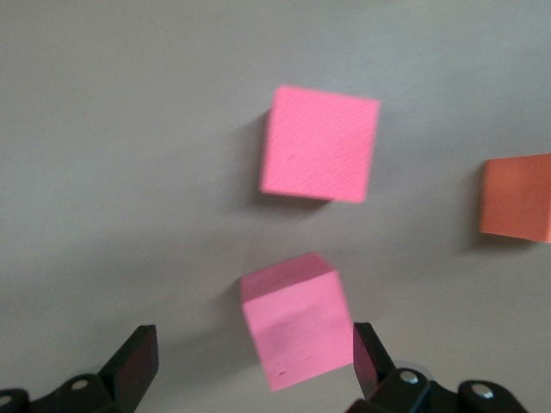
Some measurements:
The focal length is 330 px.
point (18, 346) depth (from camera): 24 centimetres
the red block located at (296, 331) compared to point (216, 105), nearer: the red block located at (296, 331)
front-most of point (89, 216), point (333, 114): point (333, 114)
